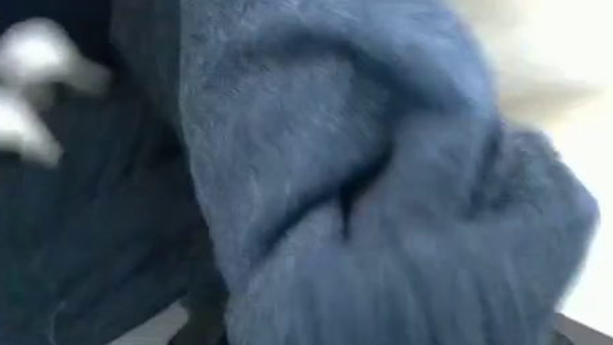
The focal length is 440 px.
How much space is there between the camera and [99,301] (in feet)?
0.56

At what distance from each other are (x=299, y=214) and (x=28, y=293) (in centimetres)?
15.6

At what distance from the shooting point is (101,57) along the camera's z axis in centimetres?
19.2

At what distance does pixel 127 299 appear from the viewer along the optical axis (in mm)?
172

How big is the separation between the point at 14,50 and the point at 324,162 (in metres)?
0.17

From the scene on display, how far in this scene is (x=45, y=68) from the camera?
0.18 m

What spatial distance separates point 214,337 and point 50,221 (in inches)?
5.86

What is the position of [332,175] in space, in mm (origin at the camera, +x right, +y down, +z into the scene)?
(4, 1, 72)

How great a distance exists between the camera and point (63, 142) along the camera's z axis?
0.607 feet

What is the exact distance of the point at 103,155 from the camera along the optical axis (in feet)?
0.60

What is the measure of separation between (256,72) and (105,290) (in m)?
0.13

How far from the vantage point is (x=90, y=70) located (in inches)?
7.52

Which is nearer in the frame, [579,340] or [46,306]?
[579,340]

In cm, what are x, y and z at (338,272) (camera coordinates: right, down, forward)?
(0.4, 1.4, 6.0)

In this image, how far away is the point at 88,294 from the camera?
17.2 cm

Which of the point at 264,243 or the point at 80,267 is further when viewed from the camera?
the point at 80,267
